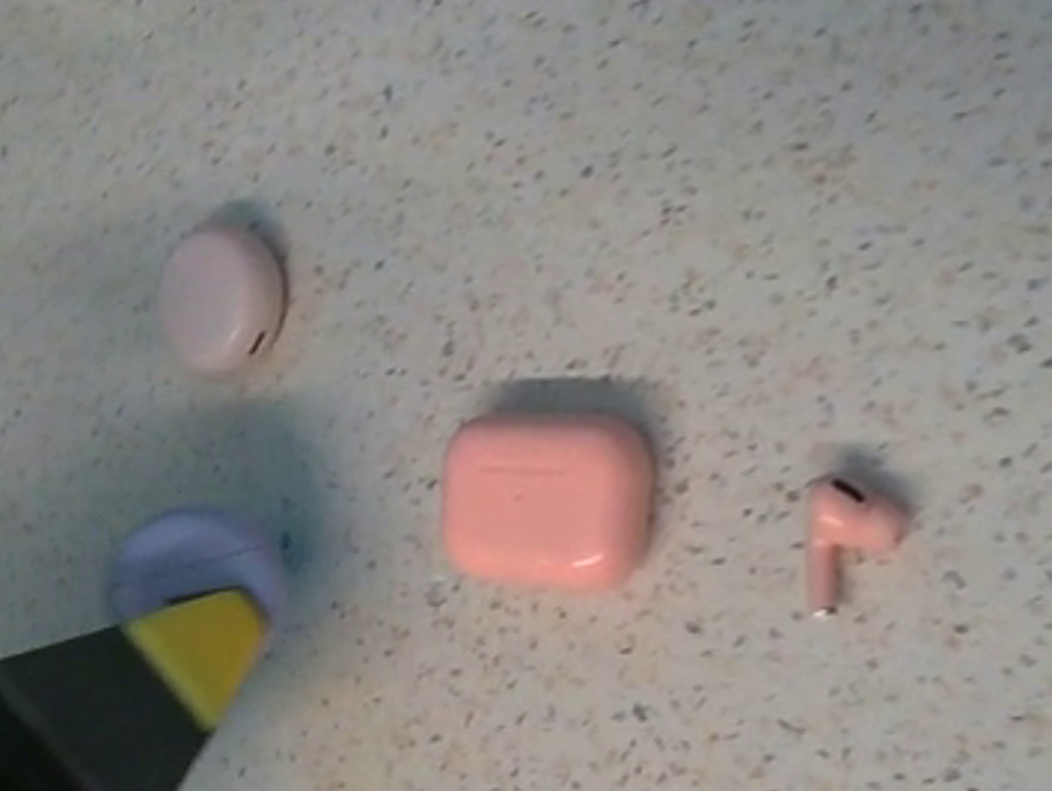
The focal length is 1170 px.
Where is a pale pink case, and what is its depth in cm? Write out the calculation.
Location: (548, 495)
Opposite edges: (548, 417), (548, 584)
Apparent span = 584 - 417 = 167 px
True span: about 4.2 cm
Depth = focal length * true span / apparent span = 1170 * 4.2 / 167 = 29.4 cm
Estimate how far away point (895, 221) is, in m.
0.26
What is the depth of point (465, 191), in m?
0.34
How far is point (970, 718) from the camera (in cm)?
25.0
